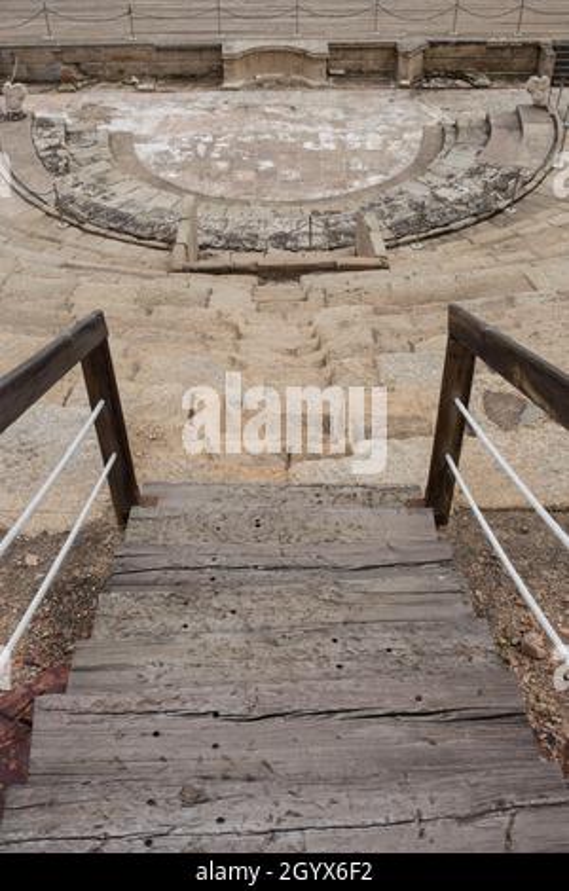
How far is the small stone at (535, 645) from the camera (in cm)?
325.8
